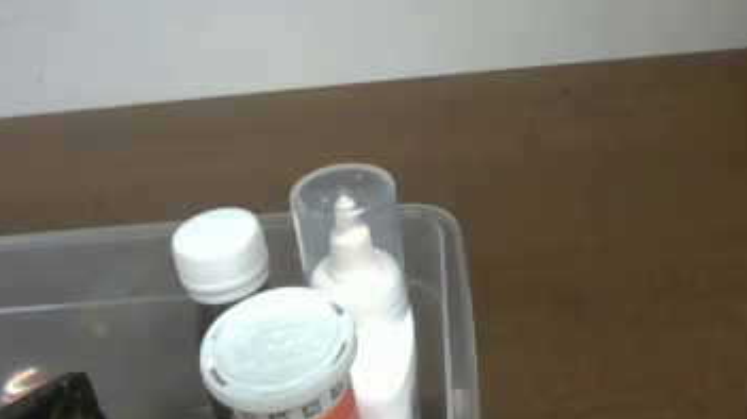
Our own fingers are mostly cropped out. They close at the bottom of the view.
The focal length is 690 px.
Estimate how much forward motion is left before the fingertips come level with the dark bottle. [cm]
12.5 cm

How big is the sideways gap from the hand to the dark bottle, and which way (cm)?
7.2 cm to the left

